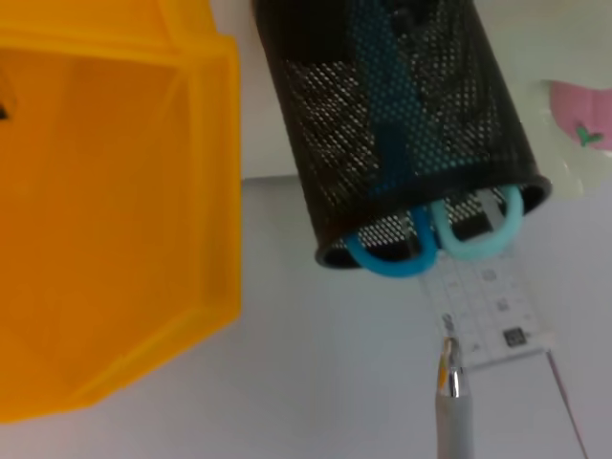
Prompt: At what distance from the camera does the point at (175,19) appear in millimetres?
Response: Depth: 149 millimetres.

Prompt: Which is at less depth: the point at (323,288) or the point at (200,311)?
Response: It's the point at (200,311).

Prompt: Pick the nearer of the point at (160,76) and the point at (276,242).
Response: The closer one is the point at (160,76).

